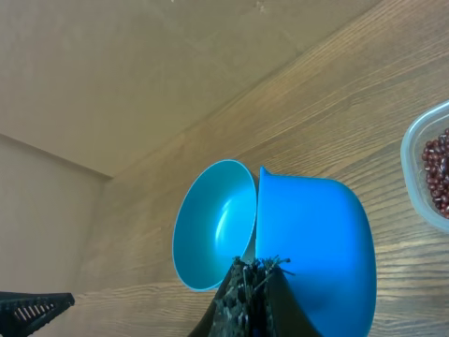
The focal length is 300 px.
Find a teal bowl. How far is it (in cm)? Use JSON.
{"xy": [214, 234], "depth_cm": 45.6}
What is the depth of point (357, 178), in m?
0.38
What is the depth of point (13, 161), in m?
0.85
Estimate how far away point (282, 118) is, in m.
0.53
